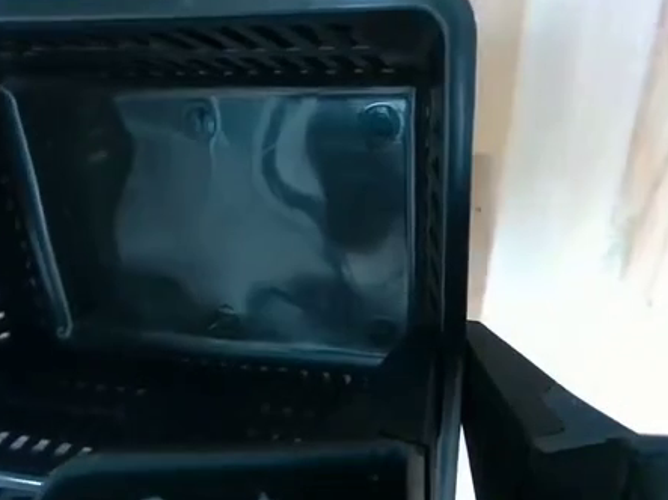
[request] Moving forward 17 centimetres along where it's aimed, does the hand stay short of the black basket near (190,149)? (yes/no)
[reply] no
[request] alignment move for the black basket in centimetres? Reply in plain English.
[reply] Relative to where the gripper currently aims, the black basket lies 8.9 centimetres left and 3.2 centimetres up.
